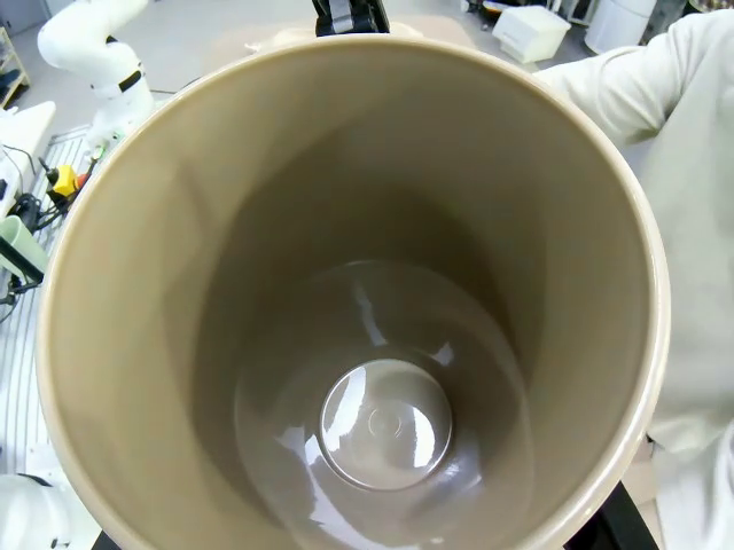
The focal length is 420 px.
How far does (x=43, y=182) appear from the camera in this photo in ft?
2.474

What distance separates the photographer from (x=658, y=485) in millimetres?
399

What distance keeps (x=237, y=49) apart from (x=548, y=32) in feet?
7.089

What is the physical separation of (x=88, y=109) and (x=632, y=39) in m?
3.660

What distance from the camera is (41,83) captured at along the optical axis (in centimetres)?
217.4

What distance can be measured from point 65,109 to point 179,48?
0.857 meters

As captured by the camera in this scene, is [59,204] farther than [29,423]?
Yes

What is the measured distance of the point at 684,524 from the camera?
0.359 m

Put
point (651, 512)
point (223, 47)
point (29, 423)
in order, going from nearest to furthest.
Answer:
point (651, 512)
point (29, 423)
point (223, 47)

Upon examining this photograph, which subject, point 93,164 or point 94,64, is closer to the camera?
point 94,64

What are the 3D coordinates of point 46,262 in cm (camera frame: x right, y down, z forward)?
(-60.5, -4.0, 60.4)

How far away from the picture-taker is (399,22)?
0.830 meters

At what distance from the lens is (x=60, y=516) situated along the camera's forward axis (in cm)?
33.3

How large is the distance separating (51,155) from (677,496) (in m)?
1.448

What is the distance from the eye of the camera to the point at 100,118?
2.373ft

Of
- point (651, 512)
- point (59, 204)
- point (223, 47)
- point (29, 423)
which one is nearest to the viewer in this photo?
point (651, 512)

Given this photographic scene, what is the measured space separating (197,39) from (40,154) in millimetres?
1985

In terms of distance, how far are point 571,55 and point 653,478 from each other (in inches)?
116.02

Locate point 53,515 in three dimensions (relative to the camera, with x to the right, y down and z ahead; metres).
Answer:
(-0.369, 0.267, 0.322)

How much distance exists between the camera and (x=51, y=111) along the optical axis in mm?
837

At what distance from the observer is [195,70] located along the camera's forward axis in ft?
6.864

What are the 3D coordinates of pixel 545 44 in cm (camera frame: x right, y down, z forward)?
(109.0, -151.6, 215.8)
